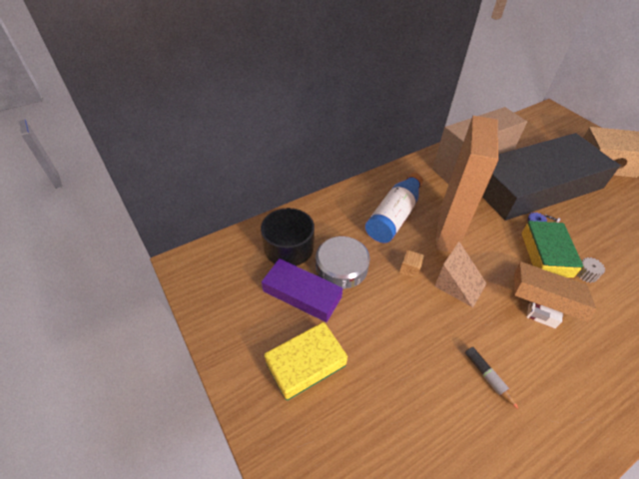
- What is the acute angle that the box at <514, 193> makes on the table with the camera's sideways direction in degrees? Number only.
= 22
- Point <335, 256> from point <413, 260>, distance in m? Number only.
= 0.12
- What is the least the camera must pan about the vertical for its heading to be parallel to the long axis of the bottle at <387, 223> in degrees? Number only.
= 31
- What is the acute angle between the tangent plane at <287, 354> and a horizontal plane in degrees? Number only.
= 0
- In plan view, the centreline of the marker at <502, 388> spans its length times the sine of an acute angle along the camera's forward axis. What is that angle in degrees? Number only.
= 61
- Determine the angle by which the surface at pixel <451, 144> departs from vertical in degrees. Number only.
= 0
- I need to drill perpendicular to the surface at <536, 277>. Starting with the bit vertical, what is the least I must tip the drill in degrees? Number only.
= 24
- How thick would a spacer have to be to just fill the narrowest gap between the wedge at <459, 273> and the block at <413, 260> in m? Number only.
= 0.03
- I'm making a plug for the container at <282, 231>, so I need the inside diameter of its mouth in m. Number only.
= 0.08
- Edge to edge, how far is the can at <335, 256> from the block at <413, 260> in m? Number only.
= 0.05
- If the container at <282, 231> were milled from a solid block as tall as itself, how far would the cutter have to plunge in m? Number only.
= 0.05
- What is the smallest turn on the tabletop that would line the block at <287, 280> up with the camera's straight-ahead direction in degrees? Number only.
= 63
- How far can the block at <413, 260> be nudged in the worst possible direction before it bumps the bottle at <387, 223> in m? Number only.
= 0.03
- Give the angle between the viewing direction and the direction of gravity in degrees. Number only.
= 41
